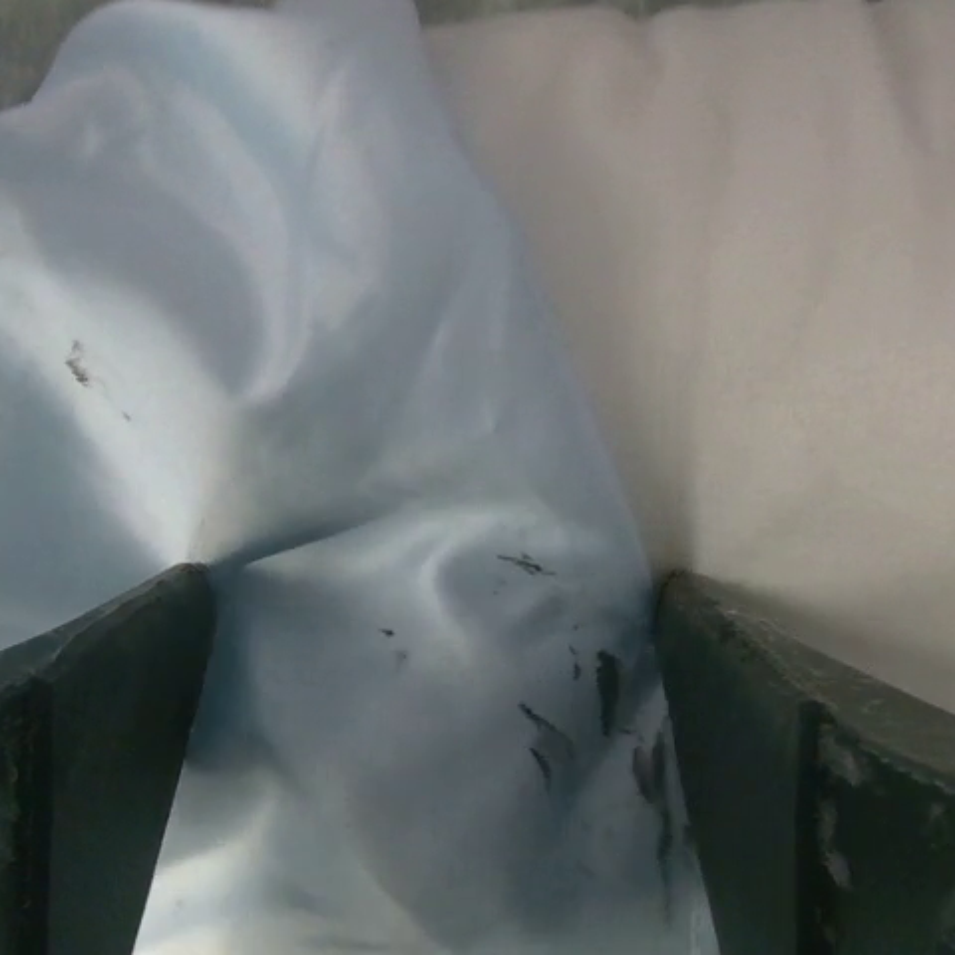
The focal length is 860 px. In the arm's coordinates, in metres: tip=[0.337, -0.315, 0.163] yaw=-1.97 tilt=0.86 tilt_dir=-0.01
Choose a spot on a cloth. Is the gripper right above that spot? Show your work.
Cloth: pixel (86, 339)
Going straight down, the gripper lands at: (431, 583)
Error right in the image ≈ -0.057 m
Error up in the image ≈ 0.041 m
Image right, in the arm's axes = (cos(yaw), sin(yaw)) = (cos(-1.97), sin(-1.97)) = (-0.389, -0.921)
Image up, in the arm's axes = (-sin(yaw), cos(yaw)) = (0.921, -0.389)
Move = error right * image right + error up * image up = -0.057 * (-0.389, -0.921) + 0.041 * (0.921, -0.389) = (0.060, 0.037) m
Goal = tip + move = (0.337, -0.315) + (0.060, 0.037) = (0.397, -0.278) m
Distance to move = sqrt(0.060^2 + 0.037^2) = 0.070 m
Lined up (within 0.02 m)? 0.070 >= 0.02, so no
